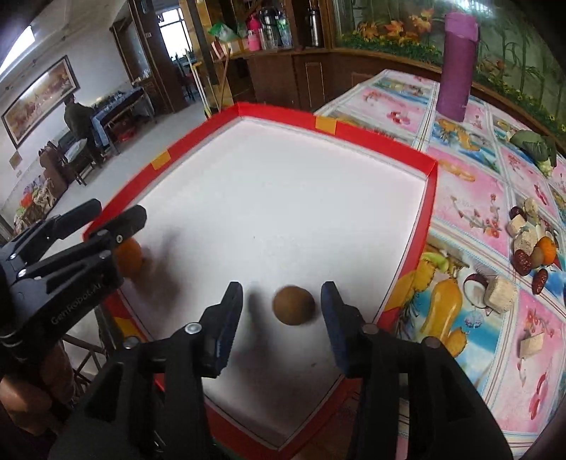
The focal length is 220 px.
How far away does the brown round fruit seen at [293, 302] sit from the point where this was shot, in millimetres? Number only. 112
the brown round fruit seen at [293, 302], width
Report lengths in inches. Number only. 0.9
